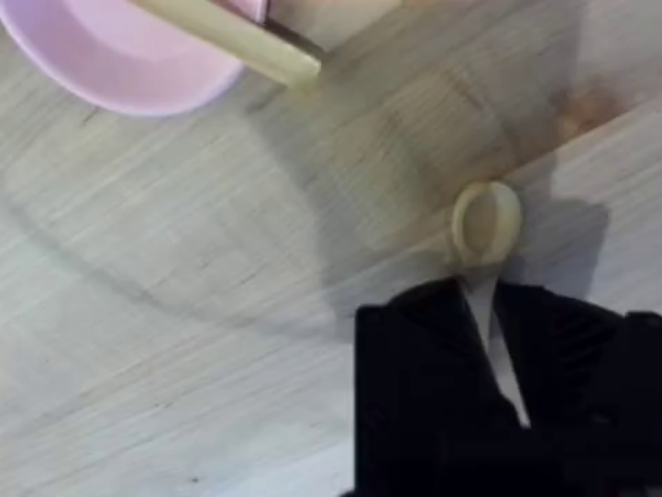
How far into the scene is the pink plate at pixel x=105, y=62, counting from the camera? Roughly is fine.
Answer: Approximately 16 centimetres.
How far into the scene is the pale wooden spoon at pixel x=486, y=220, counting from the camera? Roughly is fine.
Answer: Approximately 19 centimetres.
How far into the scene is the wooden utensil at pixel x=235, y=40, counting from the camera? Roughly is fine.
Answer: Approximately 15 centimetres.
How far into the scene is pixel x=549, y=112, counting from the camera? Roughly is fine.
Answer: Approximately 17 centimetres.
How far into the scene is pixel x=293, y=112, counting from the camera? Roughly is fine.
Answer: Approximately 17 centimetres.
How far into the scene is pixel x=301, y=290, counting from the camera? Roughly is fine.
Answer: Approximately 21 centimetres.
